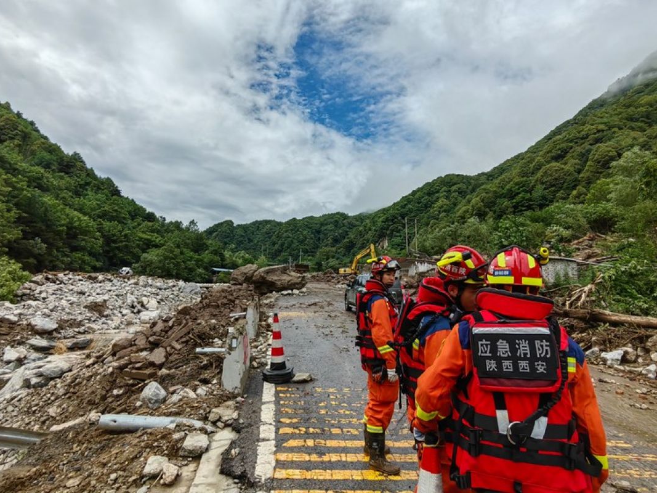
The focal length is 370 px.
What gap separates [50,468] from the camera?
369 cm

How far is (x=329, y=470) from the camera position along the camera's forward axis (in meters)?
3.38

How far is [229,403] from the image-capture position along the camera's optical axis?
472cm

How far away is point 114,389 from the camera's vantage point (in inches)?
224

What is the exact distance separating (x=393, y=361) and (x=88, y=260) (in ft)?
149

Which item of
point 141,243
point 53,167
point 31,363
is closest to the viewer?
point 31,363

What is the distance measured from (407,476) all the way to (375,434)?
1.45ft

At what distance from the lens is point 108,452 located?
374 centimetres

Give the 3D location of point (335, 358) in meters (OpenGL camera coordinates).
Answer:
(0.15, -2.30, -7.61)

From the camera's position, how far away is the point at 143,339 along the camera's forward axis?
301 inches

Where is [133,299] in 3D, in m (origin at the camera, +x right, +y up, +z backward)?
(-9.24, -2.50, -17.56)

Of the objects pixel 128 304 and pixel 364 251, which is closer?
pixel 128 304

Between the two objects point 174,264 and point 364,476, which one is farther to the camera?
point 174,264

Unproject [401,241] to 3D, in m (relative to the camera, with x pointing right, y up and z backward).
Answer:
(14.70, 0.90, -74.29)

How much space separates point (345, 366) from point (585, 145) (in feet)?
188

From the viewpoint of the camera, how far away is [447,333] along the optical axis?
2.32 meters

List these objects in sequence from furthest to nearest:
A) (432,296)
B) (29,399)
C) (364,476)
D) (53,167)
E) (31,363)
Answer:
1. (53,167)
2. (31,363)
3. (29,399)
4. (364,476)
5. (432,296)

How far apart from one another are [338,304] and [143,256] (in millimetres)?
38510

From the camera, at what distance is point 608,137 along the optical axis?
49062mm

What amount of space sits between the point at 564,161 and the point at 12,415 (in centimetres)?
6111

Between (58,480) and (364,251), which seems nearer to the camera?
(58,480)

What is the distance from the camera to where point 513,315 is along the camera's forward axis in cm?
168

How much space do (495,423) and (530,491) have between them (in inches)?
12.1
